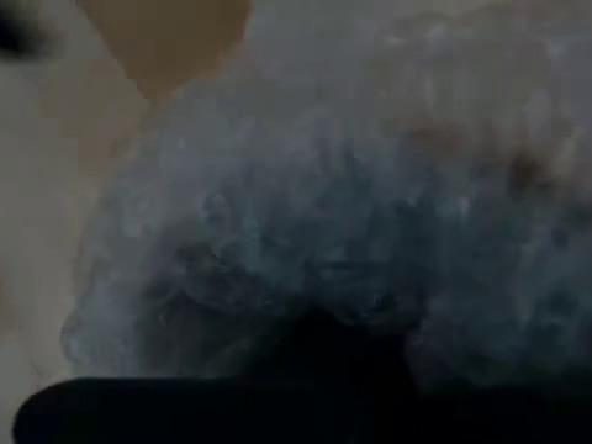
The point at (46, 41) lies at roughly 15.3 centimeters from the camera.
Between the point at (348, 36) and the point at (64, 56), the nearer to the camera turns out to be the point at (348, 36).
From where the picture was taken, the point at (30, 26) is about 15.4 centimeters away.
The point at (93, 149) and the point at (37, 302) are 7.3 centimeters apart.
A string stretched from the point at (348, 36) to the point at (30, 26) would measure 12.0 centimeters.
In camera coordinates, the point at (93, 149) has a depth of 15.6 centimeters.
